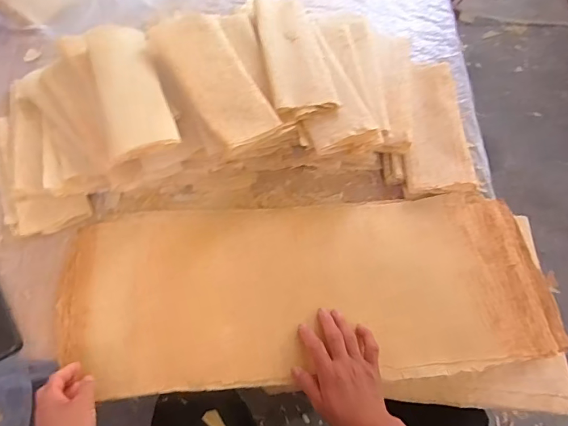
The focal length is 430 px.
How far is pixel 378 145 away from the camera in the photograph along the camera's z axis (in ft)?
2.456

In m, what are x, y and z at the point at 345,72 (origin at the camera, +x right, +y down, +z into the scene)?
(0.104, -0.242, 0.787)

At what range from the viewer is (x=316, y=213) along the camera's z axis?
72.2 centimetres

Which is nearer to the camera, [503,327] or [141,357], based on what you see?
[141,357]

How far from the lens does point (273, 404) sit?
0.997 meters

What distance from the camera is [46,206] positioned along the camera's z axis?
66.0 cm

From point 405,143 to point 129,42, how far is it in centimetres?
49.4

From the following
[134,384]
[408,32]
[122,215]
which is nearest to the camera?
[134,384]

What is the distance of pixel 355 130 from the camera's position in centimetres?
69.3

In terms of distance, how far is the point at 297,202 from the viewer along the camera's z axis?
73.8 centimetres

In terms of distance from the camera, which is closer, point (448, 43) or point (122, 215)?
point (122, 215)

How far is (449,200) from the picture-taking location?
726 millimetres

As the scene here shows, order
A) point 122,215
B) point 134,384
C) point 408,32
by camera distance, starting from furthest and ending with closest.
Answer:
point 408,32, point 122,215, point 134,384

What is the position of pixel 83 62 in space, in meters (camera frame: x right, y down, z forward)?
(-0.334, -0.247, 0.713)

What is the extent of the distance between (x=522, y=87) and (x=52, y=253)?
1.844 meters

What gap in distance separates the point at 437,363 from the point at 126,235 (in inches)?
19.29

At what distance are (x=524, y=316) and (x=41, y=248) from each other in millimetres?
735

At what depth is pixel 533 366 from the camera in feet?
2.005

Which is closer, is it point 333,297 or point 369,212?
point 333,297

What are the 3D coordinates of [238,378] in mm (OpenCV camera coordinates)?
(-62, 225, 553)

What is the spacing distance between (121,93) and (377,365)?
0.554 metres

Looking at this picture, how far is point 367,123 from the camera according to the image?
27.69 inches

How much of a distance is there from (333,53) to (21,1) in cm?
65.9
